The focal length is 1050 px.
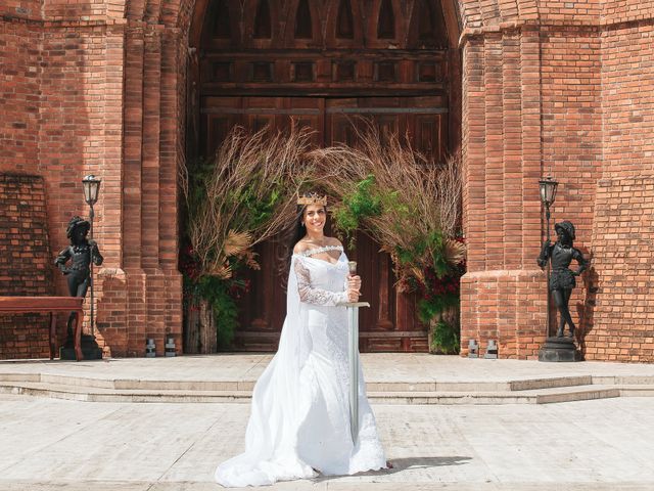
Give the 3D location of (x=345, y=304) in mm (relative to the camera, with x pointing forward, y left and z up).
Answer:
(6977, -125, -390)

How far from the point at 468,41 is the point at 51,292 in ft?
23.0

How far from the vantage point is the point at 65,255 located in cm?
1420

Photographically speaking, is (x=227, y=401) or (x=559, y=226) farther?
(x=559, y=226)

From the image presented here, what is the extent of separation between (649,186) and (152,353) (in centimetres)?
729

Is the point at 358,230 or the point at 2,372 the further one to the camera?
the point at 358,230

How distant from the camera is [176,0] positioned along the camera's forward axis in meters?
15.3

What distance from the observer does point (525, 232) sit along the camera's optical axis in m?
14.8

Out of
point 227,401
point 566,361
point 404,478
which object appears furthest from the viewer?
point 566,361

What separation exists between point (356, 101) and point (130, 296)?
4949 millimetres

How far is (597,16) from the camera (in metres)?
15.0

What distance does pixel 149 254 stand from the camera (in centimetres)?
1499

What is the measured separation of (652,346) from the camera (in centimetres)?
1402

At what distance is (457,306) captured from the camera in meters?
15.8

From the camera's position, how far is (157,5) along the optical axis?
15.2 meters

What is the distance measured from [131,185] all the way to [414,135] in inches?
185

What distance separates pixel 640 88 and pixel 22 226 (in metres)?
8.90

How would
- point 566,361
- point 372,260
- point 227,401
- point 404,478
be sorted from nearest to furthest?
point 404,478 → point 227,401 → point 566,361 → point 372,260

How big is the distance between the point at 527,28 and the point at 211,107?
5.20m

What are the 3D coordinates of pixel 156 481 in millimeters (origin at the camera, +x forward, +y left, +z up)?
(6492, 1050, -1453)

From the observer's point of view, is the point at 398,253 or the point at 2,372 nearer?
the point at 2,372

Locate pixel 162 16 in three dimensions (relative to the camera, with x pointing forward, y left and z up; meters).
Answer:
(15.33, 2.39, 3.33)

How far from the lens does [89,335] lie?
1430 cm
